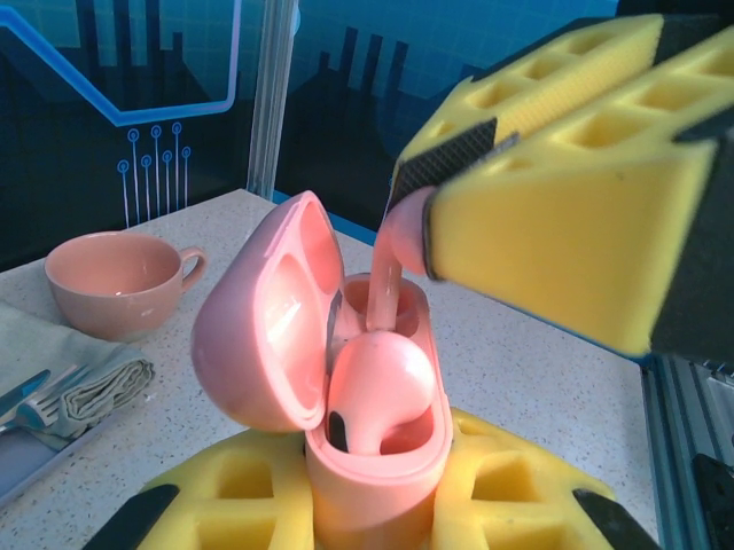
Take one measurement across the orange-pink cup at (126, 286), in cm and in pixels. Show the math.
Actual size ~ 13.3 cm
Edge pixels: (49, 286), (190, 286)
Apparent size = 190 - 49 = 141 px
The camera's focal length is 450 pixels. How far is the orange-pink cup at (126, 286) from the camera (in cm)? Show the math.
Distance = focal length * actual size / apparent size = 450 * 13.3 / 141 = 42.4 cm
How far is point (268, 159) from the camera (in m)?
0.816
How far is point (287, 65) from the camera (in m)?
0.737
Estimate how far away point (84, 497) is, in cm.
31.5
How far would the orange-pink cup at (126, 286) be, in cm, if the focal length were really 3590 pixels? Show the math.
Distance = focal length * actual size / apparent size = 3590 * 13.3 / 141 = 338.6 cm
